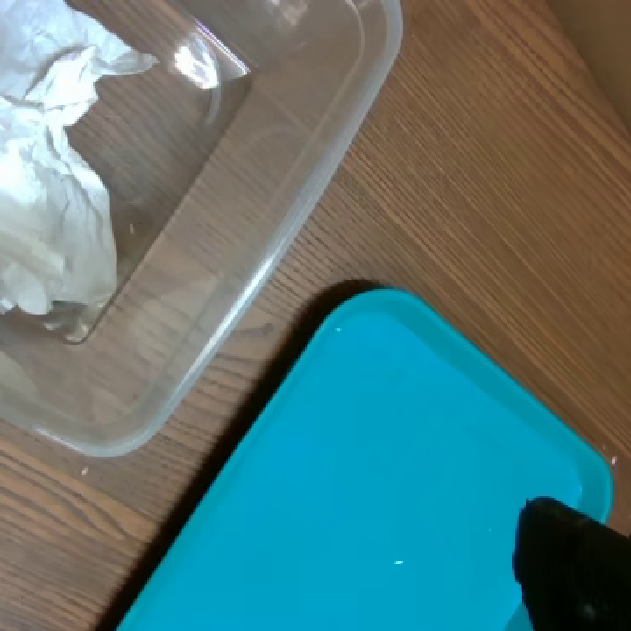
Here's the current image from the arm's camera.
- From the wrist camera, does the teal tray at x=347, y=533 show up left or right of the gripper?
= right
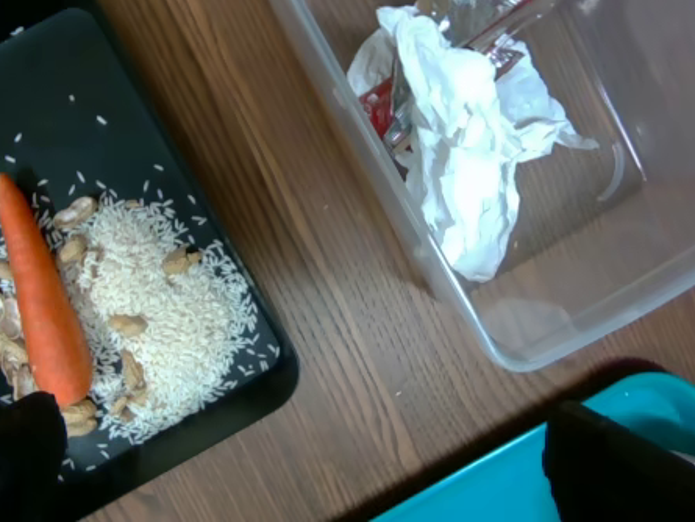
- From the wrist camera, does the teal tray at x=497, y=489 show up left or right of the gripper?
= right
